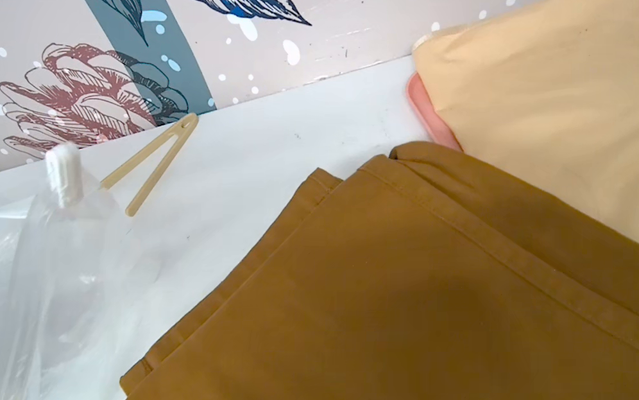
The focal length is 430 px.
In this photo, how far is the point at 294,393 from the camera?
213 millimetres

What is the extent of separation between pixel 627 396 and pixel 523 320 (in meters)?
0.048

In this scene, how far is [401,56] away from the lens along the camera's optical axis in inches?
21.20

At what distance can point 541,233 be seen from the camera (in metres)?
0.243

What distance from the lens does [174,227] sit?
1.438ft

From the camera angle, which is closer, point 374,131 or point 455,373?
point 455,373

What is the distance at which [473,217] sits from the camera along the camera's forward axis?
0.824 feet

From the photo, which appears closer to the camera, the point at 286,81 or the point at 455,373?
the point at 455,373

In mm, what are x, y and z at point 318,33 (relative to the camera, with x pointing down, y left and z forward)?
(-176, 4, 518)

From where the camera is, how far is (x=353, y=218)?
26.3cm

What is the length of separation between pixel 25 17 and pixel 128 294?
0.319 m

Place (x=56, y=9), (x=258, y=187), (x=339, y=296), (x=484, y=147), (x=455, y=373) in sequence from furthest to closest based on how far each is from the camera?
(x=56, y=9) > (x=258, y=187) > (x=484, y=147) > (x=339, y=296) > (x=455, y=373)

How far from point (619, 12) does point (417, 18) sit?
18.8 centimetres

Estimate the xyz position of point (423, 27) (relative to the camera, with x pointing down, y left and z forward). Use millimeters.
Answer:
(-180, -116, 522)

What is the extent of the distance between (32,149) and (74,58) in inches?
6.49

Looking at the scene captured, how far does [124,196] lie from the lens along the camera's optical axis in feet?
1.587

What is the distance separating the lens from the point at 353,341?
226mm

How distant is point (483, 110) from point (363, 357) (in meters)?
0.278

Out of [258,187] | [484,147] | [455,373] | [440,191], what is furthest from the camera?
[258,187]

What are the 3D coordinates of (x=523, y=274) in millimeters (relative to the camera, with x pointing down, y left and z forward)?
(37, -104, 231)

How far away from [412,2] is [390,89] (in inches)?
3.97

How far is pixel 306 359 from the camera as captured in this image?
22.3 centimetres

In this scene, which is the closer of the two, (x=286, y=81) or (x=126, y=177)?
(x=126, y=177)
